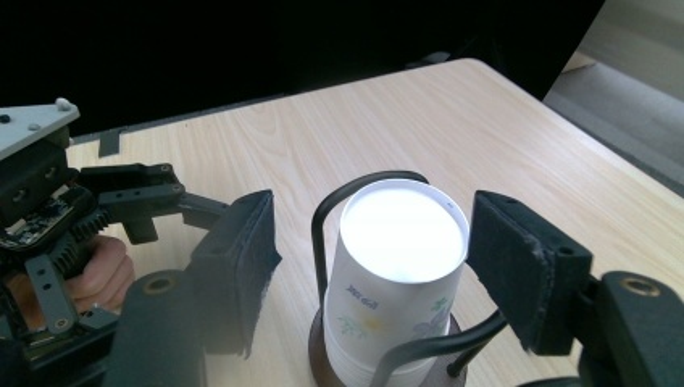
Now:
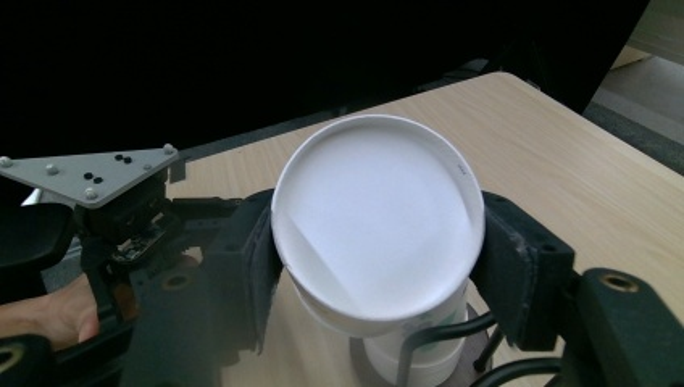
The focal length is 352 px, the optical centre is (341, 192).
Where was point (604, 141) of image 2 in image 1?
[570, 134]
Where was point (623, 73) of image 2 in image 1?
[569, 77]
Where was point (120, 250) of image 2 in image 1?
[10, 234]
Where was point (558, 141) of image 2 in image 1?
[528, 131]
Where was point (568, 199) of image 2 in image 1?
[538, 190]
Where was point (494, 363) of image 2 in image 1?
[467, 365]
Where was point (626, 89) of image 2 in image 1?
[572, 92]
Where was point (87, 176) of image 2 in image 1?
moved
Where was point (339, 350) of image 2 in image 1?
[296, 353]
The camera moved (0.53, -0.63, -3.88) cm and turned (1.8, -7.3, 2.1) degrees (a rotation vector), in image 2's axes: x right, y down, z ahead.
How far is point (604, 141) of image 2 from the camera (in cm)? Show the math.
Match in image 1: (570, 134)
Lens distortion: small
With the camera's turn undone = (570, 134) rotated by (-1.8, 7.3, -2.1) degrees = (636, 130)
Shift in x = 636 − 604 = 32 px
Pixels from centre = 636 − 341 = 295 px
Depth = (focal length × move right − pixels from centre × move ahead) ÷ shift = (352 × 0.53 − 295 × (-3.88)) ÷ 32 = (186.56 − (-1144.6)) ÷ 32 = 1331.16 ÷ 32 = 41.6 cm
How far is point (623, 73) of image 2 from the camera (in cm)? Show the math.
Match in image 1: (569, 77)
Lens distortion: small
With the camera's turn undone = (569, 77) rotated by (-1.8, 7.3, -2.1) degrees = (631, 69)
Shift in x = 631 − 623 = 8 px, too small to triangulate
Depth by eye ≈ 151.8 cm
